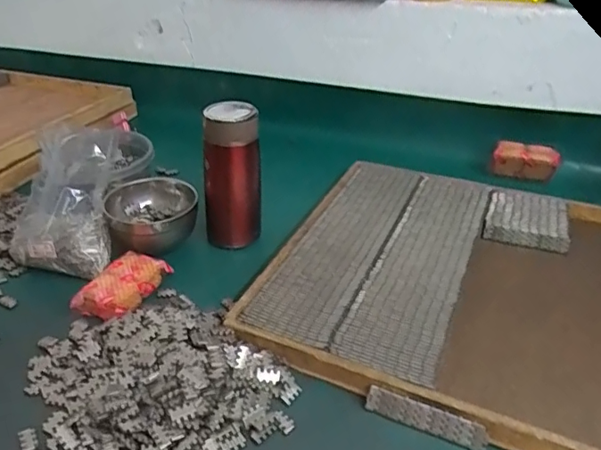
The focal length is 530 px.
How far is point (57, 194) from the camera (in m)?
0.517
